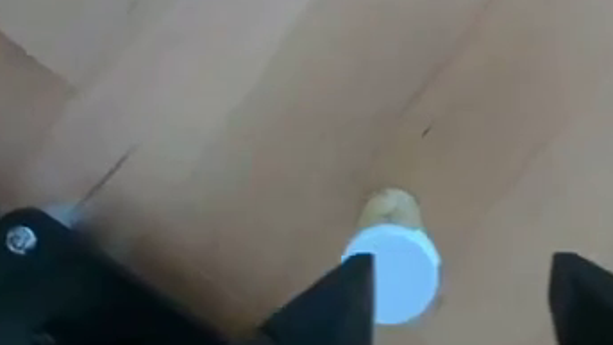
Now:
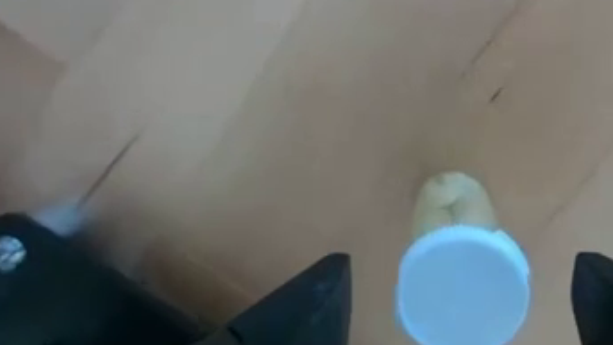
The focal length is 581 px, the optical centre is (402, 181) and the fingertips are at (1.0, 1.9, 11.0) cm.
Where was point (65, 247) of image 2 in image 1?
[70, 237]
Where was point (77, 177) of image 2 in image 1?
[80, 181]
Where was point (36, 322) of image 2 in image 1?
[42, 299]
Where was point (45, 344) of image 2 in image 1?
[49, 318]
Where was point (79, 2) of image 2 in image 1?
[91, 39]
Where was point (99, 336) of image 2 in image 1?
[96, 313]
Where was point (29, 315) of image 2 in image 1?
[36, 292]
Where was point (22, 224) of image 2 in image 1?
[36, 216]
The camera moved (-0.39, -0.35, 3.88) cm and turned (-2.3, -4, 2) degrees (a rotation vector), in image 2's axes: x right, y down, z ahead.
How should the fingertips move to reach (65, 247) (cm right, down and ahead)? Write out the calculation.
Same point in image 1: (70, 237)
Lens distortion: small
Corrected for the turn = (70, 237) rotated by (2.3, 4, -2) degrees = (124, 222)
Disparity in x = 124 - 65 = 59 px
Pixels from centre = 124 - 402 = -278 px
Depth = (focal length * move right - pixels from centre * move ahead) / disparity = (581 * (-0.39) - (-278) * 3.88) / 59 = (-226.59 - (-1078.64)) / 59 = 852.05 / 59 = 14.4 cm
Right of the camera = (x - centre x) * depth / focal length = (65 - 402) * 14.4 / 581 = -8.4 cm
Down from the camera = (y - centre y) * depth / focal length = (247 - 181) * 14.4 / 581 = 1.6 cm
Offset = (right, down, depth) - fingertips = (-8.4, 1.6, 14.4) - (1.0, 1.9, 11.0) = (-9.4, -0.3, 3.4) cm
Would the fingertips close on that exact spot? no
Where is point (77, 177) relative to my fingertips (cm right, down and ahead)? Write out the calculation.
Same point in image 1: (80, 181)
Lens distortion: small
Corrected for the turn = (80, 181) rotated by (2.3, 4, -2) degrees = (131, 168)
Disparity in x = 131 - 77 = 54 px
Pixels from centre = 131 - 402 = -271 px
Depth = (focal length * move right - pixels from centre * move ahead) / disparity = (581 * (-0.39) - (-271) * 3.88) / 54 = (-226.59 - (-1051.48)) / 54 = 824.89 / 54 = 15.3 cm
Right of the camera = (x - centre x) * depth / focal length = (77 - 402) * 15.3 / 581 = -8.6 cm
Down from the camera = (y - centre y) * depth / focal length = (177 - 181) * 15.3 / 581 = -0.1 cm
Offset = (right, down, depth) - fingertips = (-8.6, -0.1, 15.3) - (1.0, 1.9, 11.0) = (-9.6, -2.0, 4.3) cm
Would the fingertips close on that exact spot? no
